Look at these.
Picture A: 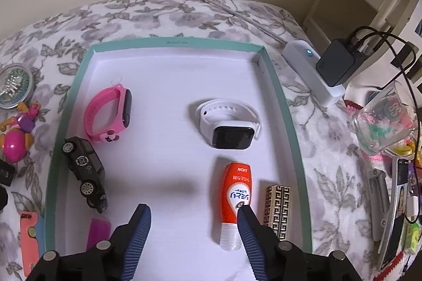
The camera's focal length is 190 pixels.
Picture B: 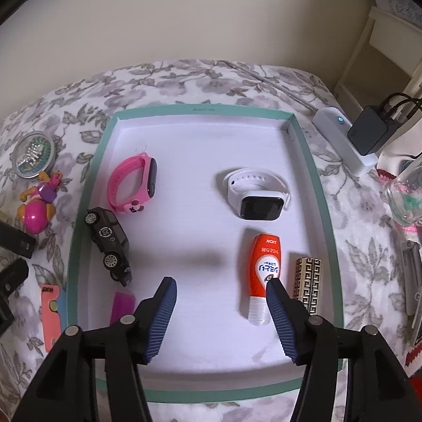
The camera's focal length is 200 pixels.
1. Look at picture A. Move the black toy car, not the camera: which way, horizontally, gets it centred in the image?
right
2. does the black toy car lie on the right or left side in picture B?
left
